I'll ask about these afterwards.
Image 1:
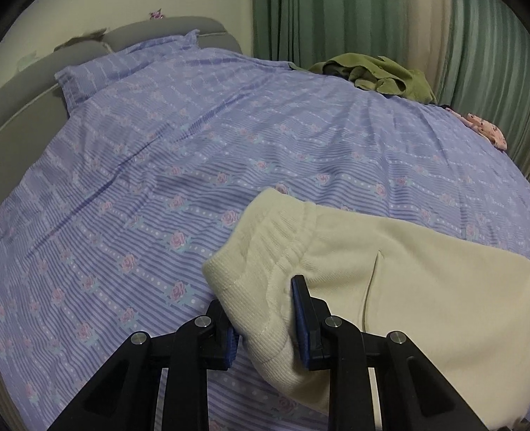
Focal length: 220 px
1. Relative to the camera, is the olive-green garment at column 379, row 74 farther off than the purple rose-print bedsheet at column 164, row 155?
yes
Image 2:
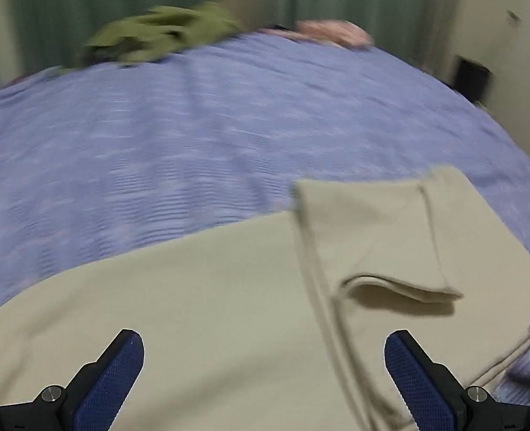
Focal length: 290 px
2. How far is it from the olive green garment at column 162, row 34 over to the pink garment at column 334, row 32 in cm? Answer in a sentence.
The actual distance between the olive green garment at column 162, row 34 and the pink garment at column 334, row 32 is close to 68.5 centimeters.
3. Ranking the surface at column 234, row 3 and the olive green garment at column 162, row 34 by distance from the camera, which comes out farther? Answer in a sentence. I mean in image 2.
Checking the surface at column 234, row 3 against the olive green garment at column 162, row 34, the farther from the camera turns out to be the surface at column 234, row 3.
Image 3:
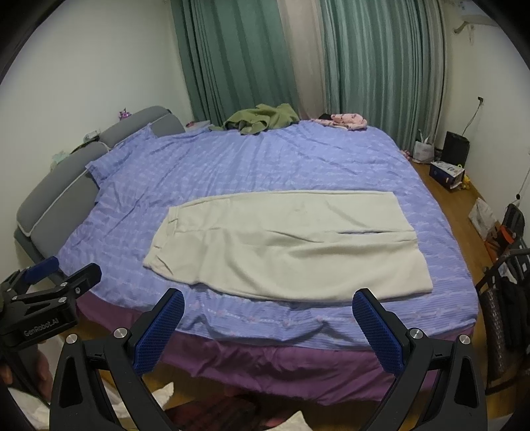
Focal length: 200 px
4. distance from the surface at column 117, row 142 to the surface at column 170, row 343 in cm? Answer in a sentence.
A string stretched from the surface at column 117, row 142 to the surface at column 170, row 343 would measure 150.2 centimeters.
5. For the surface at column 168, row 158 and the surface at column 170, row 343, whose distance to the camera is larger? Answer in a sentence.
Between the surface at column 168, row 158 and the surface at column 170, row 343, the one lying at greater depth is the surface at column 168, row 158.
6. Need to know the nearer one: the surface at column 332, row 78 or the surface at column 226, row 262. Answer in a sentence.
Of the surface at column 226, row 262 and the surface at column 332, row 78, the one nearer the lens is the surface at column 226, row 262.
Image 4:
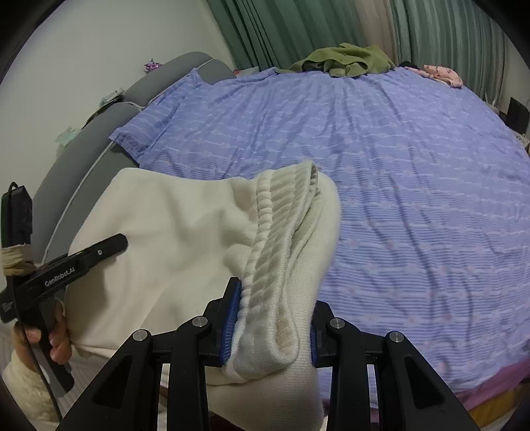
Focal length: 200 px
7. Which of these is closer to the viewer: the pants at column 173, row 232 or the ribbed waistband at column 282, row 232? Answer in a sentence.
Between the pants at column 173, row 232 and the ribbed waistband at column 282, row 232, the one more in the foreground is the ribbed waistband.
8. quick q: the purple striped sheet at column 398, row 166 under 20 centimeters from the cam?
no
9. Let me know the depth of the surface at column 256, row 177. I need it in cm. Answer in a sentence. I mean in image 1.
The estimated depth of the surface at column 256, row 177 from the camera is 27.8 centimeters.
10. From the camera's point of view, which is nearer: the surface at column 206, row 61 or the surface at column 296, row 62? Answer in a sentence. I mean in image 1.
Checking the surface at column 206, row 61 against the surface at column 296, row 62, the one with less depth is the surface at column 206, row 61.
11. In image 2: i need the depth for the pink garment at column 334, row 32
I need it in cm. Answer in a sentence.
Seen from the camera, the pink garment at column 334, row 32 lies at a depth of 104.0 centimeters.
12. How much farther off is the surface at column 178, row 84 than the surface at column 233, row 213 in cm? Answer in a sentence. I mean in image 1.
Along the optical axis, the surface at column 178, row 84 is offset behind the surface at column 233, row 213 by 20.3 centimeters.
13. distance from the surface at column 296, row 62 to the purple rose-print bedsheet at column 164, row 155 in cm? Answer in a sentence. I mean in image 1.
The estimated distance from the purple rose-print bedsheet at column 164, row 155 to the surface at column 296, row 62 is 189.2 centimeters.
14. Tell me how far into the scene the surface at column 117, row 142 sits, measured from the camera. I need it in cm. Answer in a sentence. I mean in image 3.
In camera coordinates, the surface at column 117, row 142 has a depth of 116.8 centimeters.
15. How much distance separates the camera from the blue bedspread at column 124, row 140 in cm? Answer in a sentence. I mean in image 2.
Seen from the camera, the blue bedspread at column 124, row 140 lies at a depth of 40.2 centimeters.
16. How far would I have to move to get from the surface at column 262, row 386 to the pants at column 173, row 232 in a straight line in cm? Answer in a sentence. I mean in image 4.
The actual distance between the surface at column 262, row 386 and the pants at column 173, row 232 is close to 14.9 centimeters.
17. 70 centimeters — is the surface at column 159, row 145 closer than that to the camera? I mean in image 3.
no
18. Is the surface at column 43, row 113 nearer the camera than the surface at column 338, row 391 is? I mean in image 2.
no
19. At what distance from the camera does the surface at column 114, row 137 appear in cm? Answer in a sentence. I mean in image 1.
The surface at column 114, row 137 is at a depth of 33.2 centimeters.
